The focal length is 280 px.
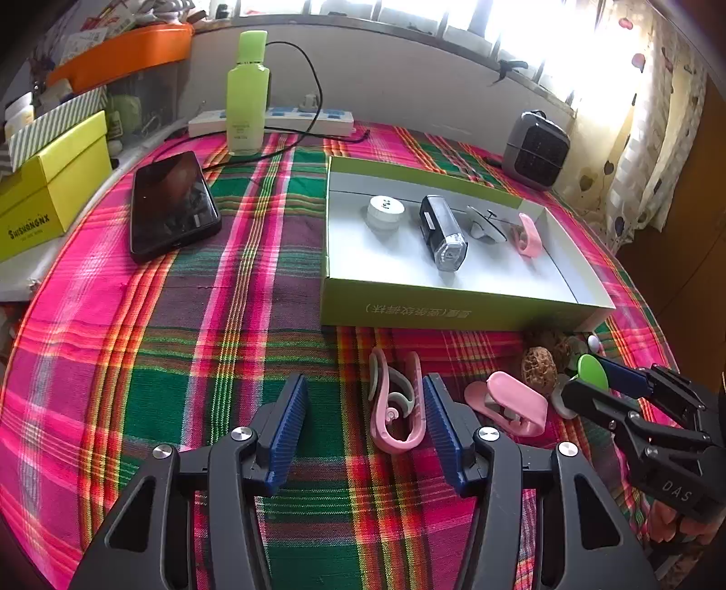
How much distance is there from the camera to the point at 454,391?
0.452 ft

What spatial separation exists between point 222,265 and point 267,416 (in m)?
0.115

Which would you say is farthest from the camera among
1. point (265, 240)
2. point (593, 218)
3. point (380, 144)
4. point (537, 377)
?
point (593, 218)

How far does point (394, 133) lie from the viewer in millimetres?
412

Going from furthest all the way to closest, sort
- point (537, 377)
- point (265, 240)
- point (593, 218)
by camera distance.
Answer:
1. point (593, 218)
2. point (265, 240)
3. point (537, 377)

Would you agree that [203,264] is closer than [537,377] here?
No

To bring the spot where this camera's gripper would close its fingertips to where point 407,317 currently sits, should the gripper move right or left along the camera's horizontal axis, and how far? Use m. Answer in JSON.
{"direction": "right", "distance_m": 0.024}

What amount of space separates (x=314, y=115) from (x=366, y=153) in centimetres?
11.4

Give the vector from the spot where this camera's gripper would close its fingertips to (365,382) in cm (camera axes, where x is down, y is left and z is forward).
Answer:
(0.1, -0.2, 0.2)

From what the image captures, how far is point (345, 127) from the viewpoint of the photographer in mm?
342

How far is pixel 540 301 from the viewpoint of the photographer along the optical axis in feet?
0.475

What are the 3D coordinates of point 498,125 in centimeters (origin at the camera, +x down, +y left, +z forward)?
(-44.7, -33.1, 51.4)

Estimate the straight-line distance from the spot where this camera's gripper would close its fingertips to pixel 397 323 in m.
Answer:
0.038

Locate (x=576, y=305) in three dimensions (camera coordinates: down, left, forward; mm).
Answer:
(-2, -149, 153)

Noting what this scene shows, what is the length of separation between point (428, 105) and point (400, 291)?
0.575 metres

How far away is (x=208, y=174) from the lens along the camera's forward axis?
0.755ft

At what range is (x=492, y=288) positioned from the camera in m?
0.195

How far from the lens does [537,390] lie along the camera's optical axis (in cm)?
12.5

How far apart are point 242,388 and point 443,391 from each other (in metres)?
0.089

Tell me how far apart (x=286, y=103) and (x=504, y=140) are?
52.4cm

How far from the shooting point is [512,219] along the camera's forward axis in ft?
0.871

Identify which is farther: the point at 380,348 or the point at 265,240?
the point at 265,240

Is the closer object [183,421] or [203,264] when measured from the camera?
[183,421]

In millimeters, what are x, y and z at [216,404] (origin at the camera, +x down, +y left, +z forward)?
(45, 68, 111)

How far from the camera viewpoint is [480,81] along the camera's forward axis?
431 millimetres

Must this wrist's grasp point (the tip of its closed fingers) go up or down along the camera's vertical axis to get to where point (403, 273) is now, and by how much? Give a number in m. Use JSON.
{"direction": "up", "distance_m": 0.058}

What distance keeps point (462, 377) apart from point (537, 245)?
165mm
